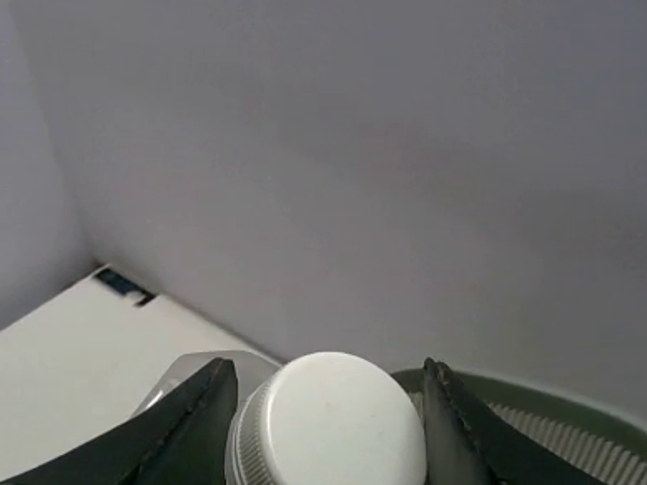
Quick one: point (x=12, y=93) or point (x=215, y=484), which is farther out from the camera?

Between point (x=215, y=484) and point (x=12, y=93), the more distant from the lens is point (x=12, y=93).

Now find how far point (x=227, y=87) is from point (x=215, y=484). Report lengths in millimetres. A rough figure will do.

distance from point (x=215, y=484) to point (x=227, y=87) is roughly 571mm

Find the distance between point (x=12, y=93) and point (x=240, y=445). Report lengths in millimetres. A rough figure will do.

distance from point (x=12, y=93) to point (x=240, y=445) is roughly 849mm

